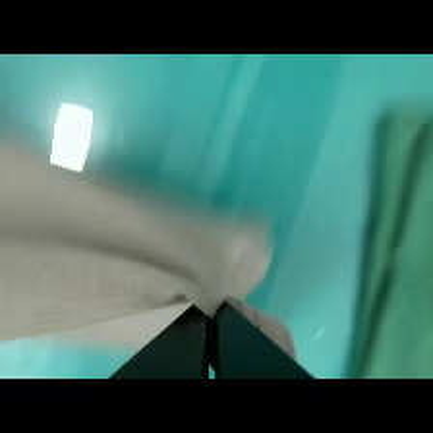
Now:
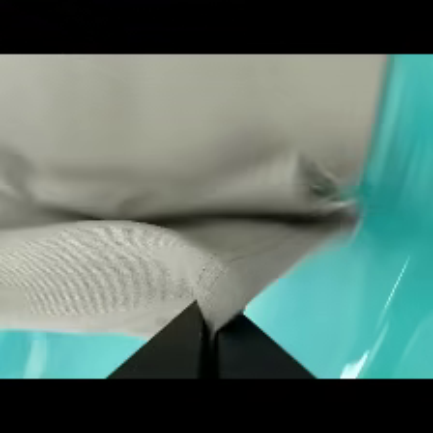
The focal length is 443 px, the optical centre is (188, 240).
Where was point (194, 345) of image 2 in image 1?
on the gripper
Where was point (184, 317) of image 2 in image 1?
on the gripper
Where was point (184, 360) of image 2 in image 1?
on the gripper
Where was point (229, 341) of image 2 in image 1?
on the gripper
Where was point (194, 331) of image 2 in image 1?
on the gripper
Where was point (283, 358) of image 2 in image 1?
on the gripper
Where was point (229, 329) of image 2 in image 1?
on the gripper
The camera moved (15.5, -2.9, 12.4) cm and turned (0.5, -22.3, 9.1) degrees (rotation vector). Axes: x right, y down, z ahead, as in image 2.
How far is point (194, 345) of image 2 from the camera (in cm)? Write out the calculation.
Same point in image 1: it moves with the camera, so can't triangulate
Estimated depth ~ 12.3 cm
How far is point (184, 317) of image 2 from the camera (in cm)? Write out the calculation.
Same point in image 1: it moves with the camera, so can't triangulate
Estimated depth ~ 14.5 cm
